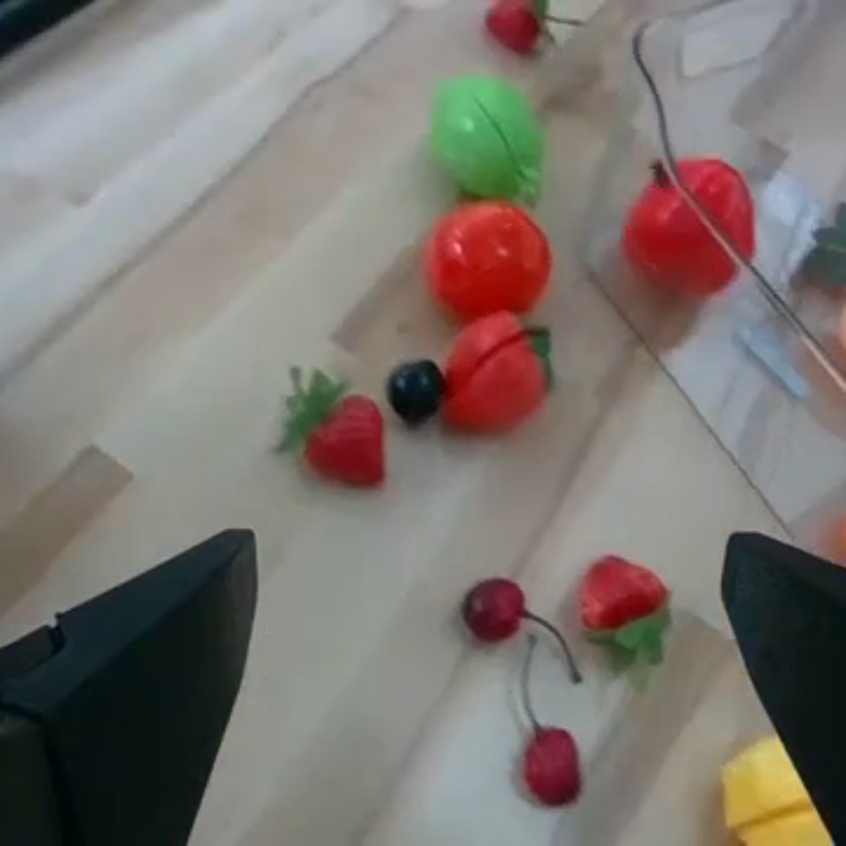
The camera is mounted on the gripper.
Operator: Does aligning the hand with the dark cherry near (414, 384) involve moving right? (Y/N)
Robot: N
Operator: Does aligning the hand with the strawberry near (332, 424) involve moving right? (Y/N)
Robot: N
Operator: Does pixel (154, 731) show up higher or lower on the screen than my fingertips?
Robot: In the image, pixel (154, 731) appears lower than the fingertips.
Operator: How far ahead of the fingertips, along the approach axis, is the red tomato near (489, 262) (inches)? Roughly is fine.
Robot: Still 9 inches.
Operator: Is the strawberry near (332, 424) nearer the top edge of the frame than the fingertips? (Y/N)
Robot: Y.
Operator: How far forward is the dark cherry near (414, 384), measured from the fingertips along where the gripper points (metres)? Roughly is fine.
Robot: 0.20 metres in the pointing direction.
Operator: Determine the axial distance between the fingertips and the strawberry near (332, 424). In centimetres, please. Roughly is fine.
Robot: The strawberry near (332, 424) is 17 centimetres ahead.
